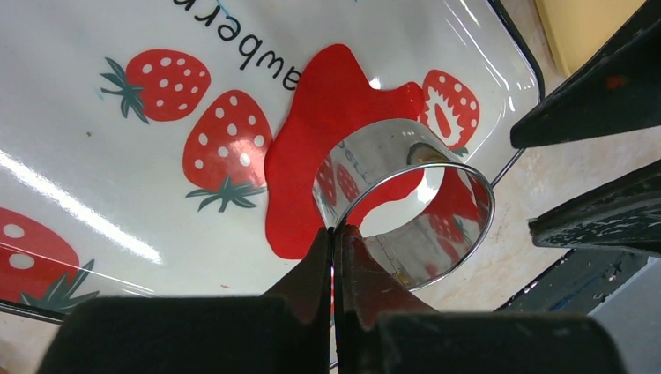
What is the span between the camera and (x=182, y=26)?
0.547ft

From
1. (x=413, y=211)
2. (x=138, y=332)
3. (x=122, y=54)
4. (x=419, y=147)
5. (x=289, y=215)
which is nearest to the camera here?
(x=138, y=332)

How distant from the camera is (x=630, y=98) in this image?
0.14 m

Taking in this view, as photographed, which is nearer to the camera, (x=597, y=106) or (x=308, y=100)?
(x=597, y=106)

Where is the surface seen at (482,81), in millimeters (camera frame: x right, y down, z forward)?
(97, -67, 239)

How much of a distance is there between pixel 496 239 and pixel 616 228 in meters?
0.20

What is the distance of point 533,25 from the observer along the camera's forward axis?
23.9 centimetres

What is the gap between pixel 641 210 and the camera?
0.367ft

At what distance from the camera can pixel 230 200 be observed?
0.21 m

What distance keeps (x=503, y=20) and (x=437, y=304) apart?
0.23 metres

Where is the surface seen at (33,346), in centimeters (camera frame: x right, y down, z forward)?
(-15.7, 8.4, 20.3)

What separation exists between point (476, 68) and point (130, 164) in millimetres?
202

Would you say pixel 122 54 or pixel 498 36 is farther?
pixel 498 36

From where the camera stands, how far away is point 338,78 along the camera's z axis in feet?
0.66

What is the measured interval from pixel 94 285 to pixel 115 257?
0.02 meters

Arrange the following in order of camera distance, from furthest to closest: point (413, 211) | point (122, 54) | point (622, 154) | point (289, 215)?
point (622, 154) → point (413, 211) → point (289, 215) → point (122, 54)

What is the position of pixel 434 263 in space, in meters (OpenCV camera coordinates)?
(0.046, 0.034, 0.167)

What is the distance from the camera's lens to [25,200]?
17.2 cm

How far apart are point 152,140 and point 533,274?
1.158 feet

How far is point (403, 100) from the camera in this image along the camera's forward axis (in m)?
0.22

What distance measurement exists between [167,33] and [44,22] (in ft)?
0.14

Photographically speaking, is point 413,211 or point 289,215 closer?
point 289,215

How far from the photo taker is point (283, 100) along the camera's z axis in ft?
0.65
